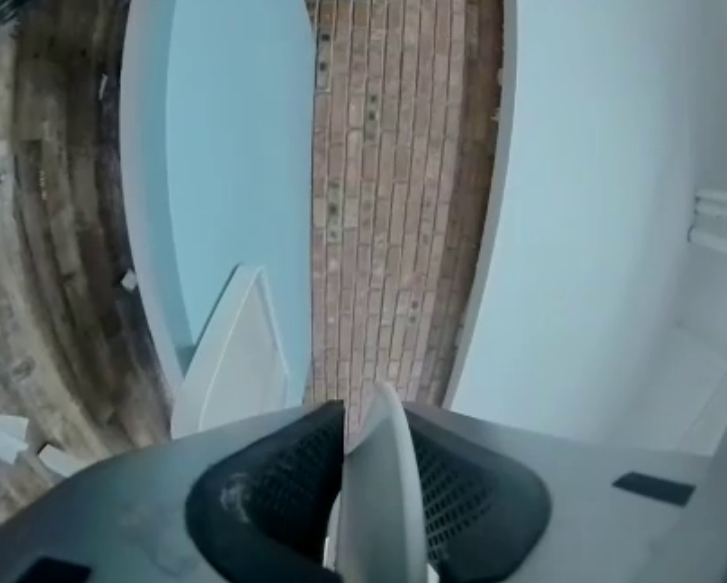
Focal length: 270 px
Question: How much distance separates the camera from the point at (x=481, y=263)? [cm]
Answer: 101 centimetres

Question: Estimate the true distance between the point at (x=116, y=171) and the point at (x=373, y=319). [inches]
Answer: 47 inches

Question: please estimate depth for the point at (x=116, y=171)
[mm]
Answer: 727 millimetres

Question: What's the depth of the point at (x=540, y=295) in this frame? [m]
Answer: 1.02 metres

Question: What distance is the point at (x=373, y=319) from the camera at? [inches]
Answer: 46 inches

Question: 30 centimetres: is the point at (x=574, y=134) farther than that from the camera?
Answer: yes

